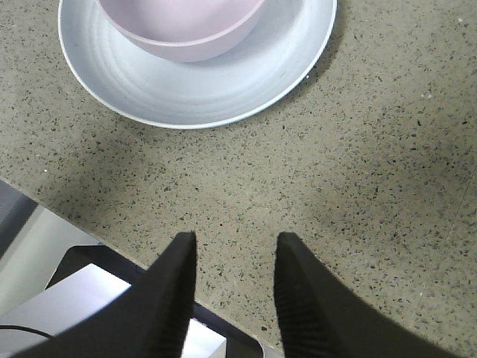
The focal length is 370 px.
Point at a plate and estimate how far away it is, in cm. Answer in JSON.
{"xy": [222, 89], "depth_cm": 29.1}
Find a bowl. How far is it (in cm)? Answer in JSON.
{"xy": [176, 30], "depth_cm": 31.0}
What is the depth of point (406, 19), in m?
0.307
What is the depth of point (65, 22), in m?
0.295
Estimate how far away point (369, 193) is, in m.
0.265
